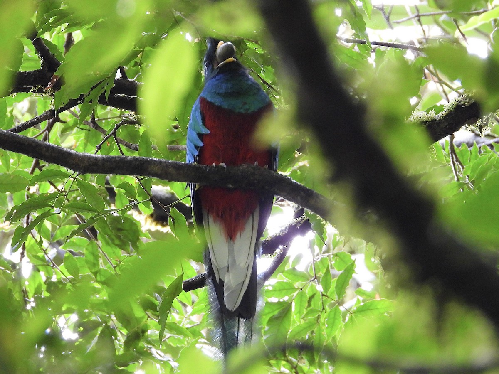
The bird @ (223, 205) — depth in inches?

34.6 inches.

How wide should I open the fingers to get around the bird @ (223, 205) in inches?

4.1 inches.

